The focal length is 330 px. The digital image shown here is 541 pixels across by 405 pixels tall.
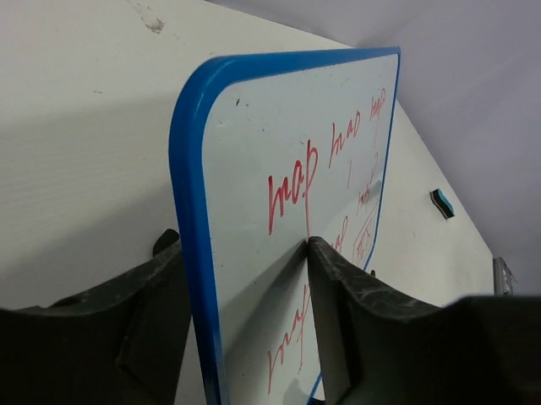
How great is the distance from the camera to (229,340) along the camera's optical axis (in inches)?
3.90

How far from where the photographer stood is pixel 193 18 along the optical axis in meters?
0.369

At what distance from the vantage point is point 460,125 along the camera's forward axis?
0.947 meters

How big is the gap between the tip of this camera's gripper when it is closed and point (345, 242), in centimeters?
9.3

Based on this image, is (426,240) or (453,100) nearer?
(426,240)

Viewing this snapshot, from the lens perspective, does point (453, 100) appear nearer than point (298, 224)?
No

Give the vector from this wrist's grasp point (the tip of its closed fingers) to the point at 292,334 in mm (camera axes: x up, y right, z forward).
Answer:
(-42, 19, 2)

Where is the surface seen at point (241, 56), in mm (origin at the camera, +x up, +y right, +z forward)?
(35, -5, 78)

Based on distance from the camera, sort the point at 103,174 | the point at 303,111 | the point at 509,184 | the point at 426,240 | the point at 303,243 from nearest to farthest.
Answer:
the point at 303,111, the point at 303,243, the point at 103,174, the point at 426,240, the point at 509,184

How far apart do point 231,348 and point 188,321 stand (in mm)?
35

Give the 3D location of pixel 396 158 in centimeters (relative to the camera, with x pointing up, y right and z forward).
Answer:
(9.9, 27.4, 68.7)

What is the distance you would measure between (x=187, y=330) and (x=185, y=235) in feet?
0.222

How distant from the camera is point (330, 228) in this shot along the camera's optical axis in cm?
17.9

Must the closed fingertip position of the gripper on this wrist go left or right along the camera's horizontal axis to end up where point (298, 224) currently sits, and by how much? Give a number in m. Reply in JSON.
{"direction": "right", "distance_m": 0.019}

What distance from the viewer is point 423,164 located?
0.829 meters

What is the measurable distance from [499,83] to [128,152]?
1.010 meters

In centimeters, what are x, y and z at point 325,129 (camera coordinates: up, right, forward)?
(3.2, 2.6, 14.0)

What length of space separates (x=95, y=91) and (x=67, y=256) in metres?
0.125

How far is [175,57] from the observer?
31.5cm

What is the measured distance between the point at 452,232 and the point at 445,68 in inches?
19.30

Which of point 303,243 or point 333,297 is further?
point 303,243

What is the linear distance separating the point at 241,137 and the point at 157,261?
0.052 metres

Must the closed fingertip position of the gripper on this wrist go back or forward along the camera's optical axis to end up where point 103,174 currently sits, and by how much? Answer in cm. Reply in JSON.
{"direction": "forward", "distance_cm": 6.1}

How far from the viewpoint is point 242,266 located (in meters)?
0.097

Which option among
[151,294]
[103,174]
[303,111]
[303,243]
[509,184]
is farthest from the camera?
[509,184]

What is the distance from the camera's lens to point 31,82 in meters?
0.203

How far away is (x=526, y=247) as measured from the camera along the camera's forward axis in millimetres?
960
